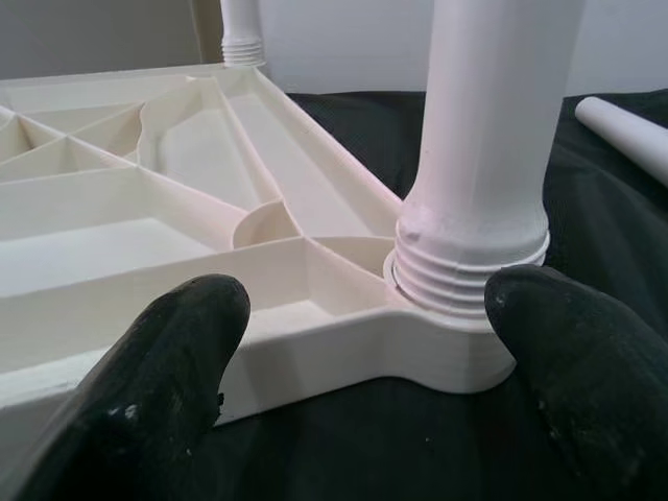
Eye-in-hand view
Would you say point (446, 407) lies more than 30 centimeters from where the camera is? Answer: no
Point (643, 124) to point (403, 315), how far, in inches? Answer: about 11.3 inches
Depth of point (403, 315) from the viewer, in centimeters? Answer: about 12.5 centimeters
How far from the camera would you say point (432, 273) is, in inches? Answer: about 4.7 inches
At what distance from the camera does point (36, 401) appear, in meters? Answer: about 0.101 meters
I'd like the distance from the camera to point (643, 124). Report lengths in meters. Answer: about 0.299 meters
